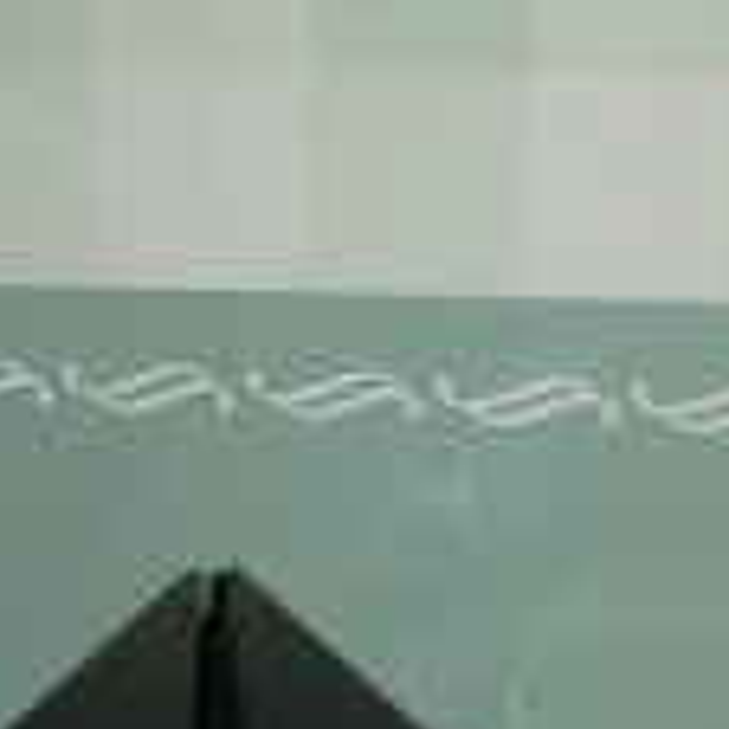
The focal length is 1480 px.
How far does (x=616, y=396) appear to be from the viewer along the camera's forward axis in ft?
0.957

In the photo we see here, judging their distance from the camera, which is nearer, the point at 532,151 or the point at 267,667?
the point at 267,667

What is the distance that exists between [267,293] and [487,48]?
0.063 m

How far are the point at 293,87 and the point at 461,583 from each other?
0.340ft

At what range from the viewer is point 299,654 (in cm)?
16.5

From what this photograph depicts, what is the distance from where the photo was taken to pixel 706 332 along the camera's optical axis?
0.949 ft

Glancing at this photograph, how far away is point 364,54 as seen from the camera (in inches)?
11.09

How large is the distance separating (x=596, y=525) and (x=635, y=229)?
58 millimetres

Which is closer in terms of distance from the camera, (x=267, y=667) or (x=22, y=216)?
(x=267, y=667)

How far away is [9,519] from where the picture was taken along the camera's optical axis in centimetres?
30.0

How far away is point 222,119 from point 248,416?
0.059 meters

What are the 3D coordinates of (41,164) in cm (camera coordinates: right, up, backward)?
(-6.4, 4.0, -28.7)

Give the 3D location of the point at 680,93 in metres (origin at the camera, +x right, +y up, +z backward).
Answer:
(0.058, 0.050, -0.282)

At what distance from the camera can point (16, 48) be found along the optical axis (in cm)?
28.3

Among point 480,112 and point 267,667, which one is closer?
point 267,667

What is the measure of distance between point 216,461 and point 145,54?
0.268ft

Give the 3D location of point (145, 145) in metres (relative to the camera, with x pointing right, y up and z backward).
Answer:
(-0.043, 0.043, -0.286)

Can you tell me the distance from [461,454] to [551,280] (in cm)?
3.8

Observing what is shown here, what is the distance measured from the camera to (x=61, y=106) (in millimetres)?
285

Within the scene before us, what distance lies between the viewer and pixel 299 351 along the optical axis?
0.292 meters

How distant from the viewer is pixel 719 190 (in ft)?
0.935
